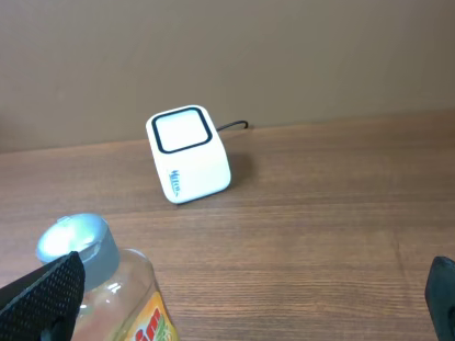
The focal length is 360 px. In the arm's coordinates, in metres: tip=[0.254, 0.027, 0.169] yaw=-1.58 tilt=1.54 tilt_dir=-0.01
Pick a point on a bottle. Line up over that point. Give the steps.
Bottle: pixel (123, 314)
Spot straight below the gripper: below the image
Gap right in the image ≈ -0.072 m
Gap up in the image ≈ 0.045 m
Image right, in the arm's axes = (cos(yaw), sin(yaw)) = (cos(-1.58), sin(-1.58)) = (-0.009, -1.000)
Image up, in the arm's axes = (-sin(yaw), cos(yaw)) = (1.000, -0.009)
Move = gap right × image right + gap up × image up = -0.072 × (-0.009, -1.000) + 0.045 × (1.000, -0.009) = (0.046, 0.072) m
Goal = tip + move = (0.254, 0.027) + (0.046, 0.072) = (0.300, 0.099) m
Length of the move = √(0.046² + 0.072²) = 0.085 m
Lined up already (within 0.02 m)? 0.085 ≥ 0.02, so no
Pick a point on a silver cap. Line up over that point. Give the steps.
Silver cap: pixel (79, 232)
Spot straight below the gripper: below the image
Gap right in the image ≈ -0.084 m
Gap up in the image ≈ 0.055 m
Image right, in the arm's axes = (cos(yaw), sin(yaw)) = (cos(-1.58), sin(-1.58)) = (-0.009, -1.000)
Image up, in the arm's axes = (-sin(yaw), cos(yaw)) = (1.000, -0.009)
Move = gap right × image right + gap up × image up = -0.084 × (-0.009, -1.000) + 0.055 × (1.000, -0.009) = (0.056, 0.084) m
Goal = tip + move = (0.254, 0.027) + (0.056, 0.084) = (0.310, 0.111) m
Length of the move = √(0.056² + 0.084²) = 0.101 m
Lined up already (within 0.02 m)? 0.101 ≥ 0.02, so no
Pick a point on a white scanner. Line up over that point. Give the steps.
White scanner: pixel (189, 154)
Spot straight below the gripper: below the image
Gap right in the image ≈ -0.103 m
Gap up in the image ≈ 0.328 m
Image right, in the arm's axes = (cos(yaw), sin(yaw)) = (cos(-1.58), sin(-1.58)) = (-0.009, -1.000)
Image up, in the arm's axes = (-sin(yaw), cos(yaw)) = (1.000, -0.009)
Move = gap right × image right + gap up × image up = -0.103 × (-0.009, -1.000) + 0.328 × (1.000, -0.009) = (0.329, 0.100) m
Goal = tip + move = (0.254, 0.027) + (0.329, 0.100) = (0.583, 0.127) m
Length of the move = √(0.329² + 0.100²) = 0.344 m
Lined up already (within 0.02 m)? 0.344 ≥ 0.02, so no
